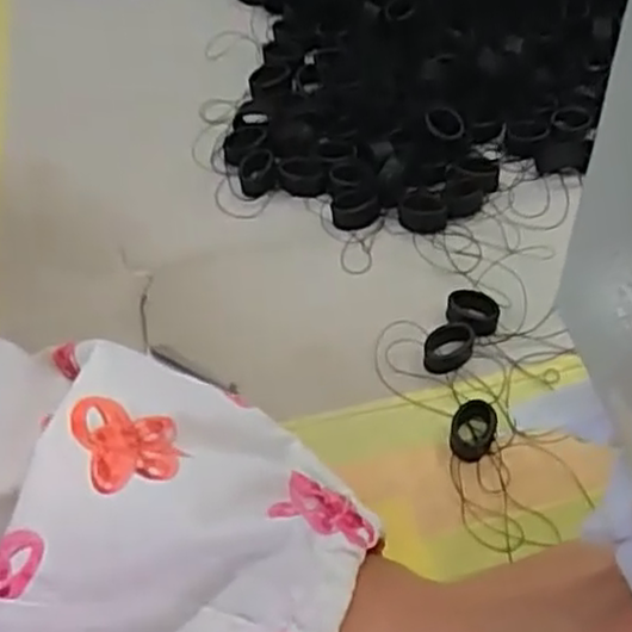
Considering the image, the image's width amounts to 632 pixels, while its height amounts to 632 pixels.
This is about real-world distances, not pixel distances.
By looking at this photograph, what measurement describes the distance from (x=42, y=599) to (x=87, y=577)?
0.036ft

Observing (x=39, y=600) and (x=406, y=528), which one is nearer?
(x=39, y=600)

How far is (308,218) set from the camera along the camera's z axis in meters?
0.363

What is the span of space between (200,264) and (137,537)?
161 mm

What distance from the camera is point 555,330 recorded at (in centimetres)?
31.3

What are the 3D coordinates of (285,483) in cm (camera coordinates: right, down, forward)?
(-0.7, 4.5, 22.7)

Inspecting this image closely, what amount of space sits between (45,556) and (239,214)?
19.4 cm

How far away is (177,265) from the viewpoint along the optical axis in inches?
13.78

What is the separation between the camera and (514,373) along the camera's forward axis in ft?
1.012

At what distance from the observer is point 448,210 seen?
0.353 m

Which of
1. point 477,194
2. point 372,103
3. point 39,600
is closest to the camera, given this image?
point 39,600

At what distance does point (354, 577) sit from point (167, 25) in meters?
0.341

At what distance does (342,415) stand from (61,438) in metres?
0.113

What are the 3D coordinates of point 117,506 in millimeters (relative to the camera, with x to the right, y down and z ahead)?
(-46, 46, 209)

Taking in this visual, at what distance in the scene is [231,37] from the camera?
42.8 centimetres

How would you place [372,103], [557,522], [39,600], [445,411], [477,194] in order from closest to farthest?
[39,600], [557,522], [445,411], [477,194], [372,103]

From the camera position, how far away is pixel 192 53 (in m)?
0.439

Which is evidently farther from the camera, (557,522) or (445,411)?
(445,411)

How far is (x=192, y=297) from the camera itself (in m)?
0.344

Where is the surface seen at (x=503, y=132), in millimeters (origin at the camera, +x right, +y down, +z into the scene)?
(90, -87, 394)

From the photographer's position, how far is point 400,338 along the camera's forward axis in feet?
1.021

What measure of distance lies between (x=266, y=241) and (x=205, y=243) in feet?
0.079

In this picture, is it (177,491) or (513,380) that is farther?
(513,380)
